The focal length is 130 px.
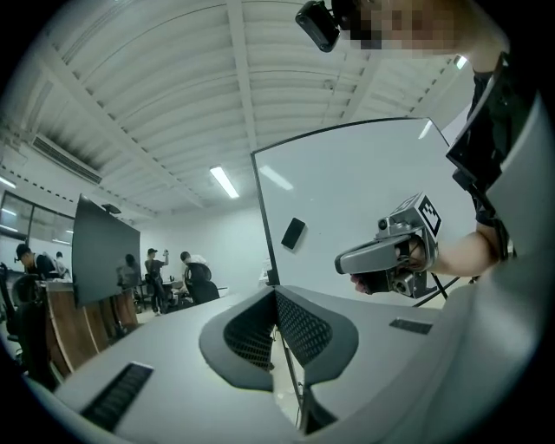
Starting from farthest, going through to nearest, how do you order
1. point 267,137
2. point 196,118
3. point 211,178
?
point 211,178
point 267,137
point 196,118

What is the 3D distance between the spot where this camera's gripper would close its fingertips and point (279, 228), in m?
0.417

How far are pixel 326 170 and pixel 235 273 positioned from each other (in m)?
3.444

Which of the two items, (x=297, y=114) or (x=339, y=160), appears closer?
(x=339, y=160)

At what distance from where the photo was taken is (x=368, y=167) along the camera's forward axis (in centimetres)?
47.4

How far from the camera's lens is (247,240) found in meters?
3.493

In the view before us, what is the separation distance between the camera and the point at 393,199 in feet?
1.407

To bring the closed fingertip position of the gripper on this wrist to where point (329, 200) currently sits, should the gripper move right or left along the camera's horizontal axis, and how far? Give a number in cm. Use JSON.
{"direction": "right", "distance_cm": 21.0}

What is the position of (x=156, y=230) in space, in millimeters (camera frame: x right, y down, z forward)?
(-3747, 351, 3303)

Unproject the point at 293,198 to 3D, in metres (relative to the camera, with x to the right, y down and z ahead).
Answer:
(0.076, -0.087, 0.534)

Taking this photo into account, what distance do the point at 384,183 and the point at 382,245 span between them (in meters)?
0.492

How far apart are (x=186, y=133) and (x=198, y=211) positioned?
2.559 m

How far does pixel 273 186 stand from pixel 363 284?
0.491 m

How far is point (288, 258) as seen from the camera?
497mm

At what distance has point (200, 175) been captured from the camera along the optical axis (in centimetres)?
252.0

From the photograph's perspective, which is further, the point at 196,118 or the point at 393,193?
the point at 196,118

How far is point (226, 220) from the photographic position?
141.61 inches

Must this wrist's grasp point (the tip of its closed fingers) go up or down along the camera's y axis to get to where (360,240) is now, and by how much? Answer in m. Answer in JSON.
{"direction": "down", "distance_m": 0.028}

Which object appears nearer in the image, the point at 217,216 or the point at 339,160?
the point at 339,160

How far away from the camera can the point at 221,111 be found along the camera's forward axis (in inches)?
52.72

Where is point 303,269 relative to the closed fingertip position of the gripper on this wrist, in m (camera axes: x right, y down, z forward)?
(0.099, 0.139, 0.368)

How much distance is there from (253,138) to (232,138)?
0.401 meters

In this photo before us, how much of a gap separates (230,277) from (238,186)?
95.17 inches

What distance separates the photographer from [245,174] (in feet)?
9.539

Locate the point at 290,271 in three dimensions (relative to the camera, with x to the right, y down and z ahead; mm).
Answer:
(61, 205, 486)

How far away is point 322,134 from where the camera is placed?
0.552m

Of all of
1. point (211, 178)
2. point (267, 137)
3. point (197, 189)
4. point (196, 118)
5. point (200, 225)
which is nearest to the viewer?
point (196, 118)
